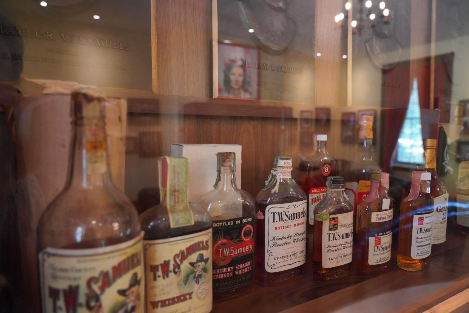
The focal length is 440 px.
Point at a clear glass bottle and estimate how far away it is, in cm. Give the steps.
Location: (230, 231)
Edges: (226, 152), (234, 295)
Size in pixels = √((234 - 226)² + (295 - 152)²) = 143 px
True size ≈ 22.9 cm
Distance from the camera = focal length × true size / size in pixels = 440 × 22.9 / 143 = 70.5 cm
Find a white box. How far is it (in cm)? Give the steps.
Location: (205, 165)
Edges: (172, 156), (240, 159)
Size in pixels = √((240 - 172)² + (159 - 156)²) = 68 px
True size ≈ 11.5 cm
Distance from the camera = focal length × true size / size in pixels = 440 × 11.5 / 68 = 74.4 cm
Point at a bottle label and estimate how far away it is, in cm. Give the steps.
Location: (232, 254)
Edges: (228, 291), (237, 218)
Size in pixels = √((237 - 228)² + (291 - 218)²) = 74 px
True size ≈ 11.6 cm
Distance from the camera = focal length × true size / size in pixels = 440 × 11.6 / 74 = 69.0 cm
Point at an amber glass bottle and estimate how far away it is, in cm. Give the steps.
Location: (280, 228)
Edges: (277, 284), (284, 157)
Size in pixels = √((284 - 277)² + (284 - 157)²) = 127 px
True size ≈ 21.5 cm
Distance from the camera = focal length × true size / size in pixels = 440 × 21.5 / 127 = 74.5 cm
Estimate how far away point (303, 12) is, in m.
0.890
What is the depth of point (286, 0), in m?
0.864
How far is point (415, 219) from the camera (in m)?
0.803
